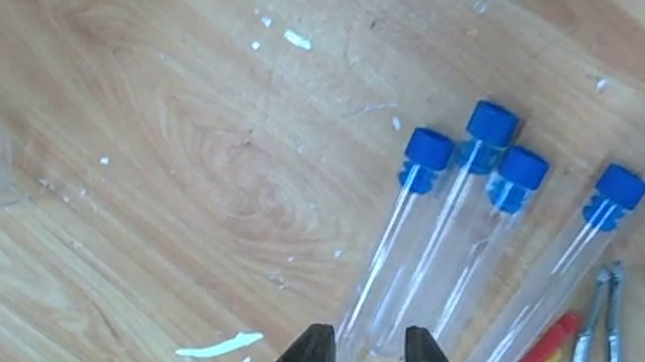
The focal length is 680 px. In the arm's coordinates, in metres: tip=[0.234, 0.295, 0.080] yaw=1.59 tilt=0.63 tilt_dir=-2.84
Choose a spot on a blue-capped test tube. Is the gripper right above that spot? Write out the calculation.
Blue-capped test tube: pixel (430, 149)
Going straight down, the gripper lands at: (417, 263)
Error right in the image ~ 0.005 m
Error up in the image ~ 0.037 m
Image right, in the arm's axes = (cos(yaw), sin(yaw)) = (cos(1.59), sin(1.59)) = (-0.019, 1.000)
Image up, in the arm's axes = (-sin(yaw), cos(yaw)) = (-1.000, -0.019)
Move = error right * image right + error up * image up = 0.005 * (-0.019, 1.000) + 0.037 * (-1.000, -0.019) = (-0.037, 0.004) m
New position = tip + move = (0.234, 0.295) + (-0.037, 0.004) = (0.197, 0.299) m
Length of the move = sqrt((-0.037)**2 + 0.004**2) = 0.037 m
Lined up (within 0.02 m)? 0.037 >= 0.02, so no
